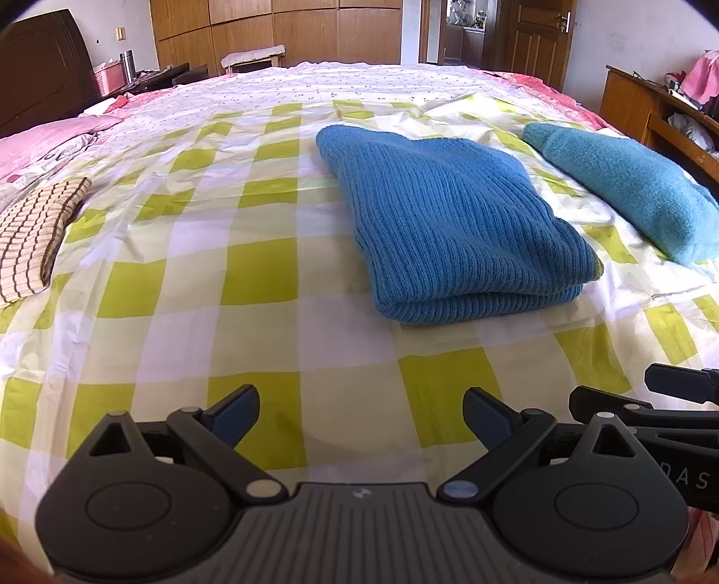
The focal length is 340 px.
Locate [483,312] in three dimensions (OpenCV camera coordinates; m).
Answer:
(0.077, 0.001, 0.201)

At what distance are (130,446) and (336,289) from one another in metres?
0.17

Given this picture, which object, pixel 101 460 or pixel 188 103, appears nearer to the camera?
pixel 101 460

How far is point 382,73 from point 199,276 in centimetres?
87.4

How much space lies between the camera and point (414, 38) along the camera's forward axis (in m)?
1.96

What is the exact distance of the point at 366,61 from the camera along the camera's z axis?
5.874 ft

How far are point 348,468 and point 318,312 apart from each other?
0.329 feet

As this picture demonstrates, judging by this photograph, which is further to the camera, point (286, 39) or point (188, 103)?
point (286, 39)

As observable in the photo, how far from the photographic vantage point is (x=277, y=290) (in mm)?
222

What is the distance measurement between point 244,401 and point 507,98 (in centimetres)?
81.5

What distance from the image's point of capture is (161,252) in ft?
0.80

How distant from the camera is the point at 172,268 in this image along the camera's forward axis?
233 millimetres

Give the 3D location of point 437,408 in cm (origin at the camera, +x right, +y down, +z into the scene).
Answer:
(4.1, 5.1, 16.8)

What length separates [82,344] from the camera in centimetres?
18.7

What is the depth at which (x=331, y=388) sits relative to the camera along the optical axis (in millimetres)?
176

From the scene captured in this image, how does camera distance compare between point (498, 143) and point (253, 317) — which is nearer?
point (253, 317)

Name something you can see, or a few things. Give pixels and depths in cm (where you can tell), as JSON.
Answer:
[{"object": "checked bedspread", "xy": [260, 274], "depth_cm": 23.1}, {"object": "striped beige cloth", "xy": [32, 234]}]

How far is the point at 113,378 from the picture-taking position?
0.572 ft
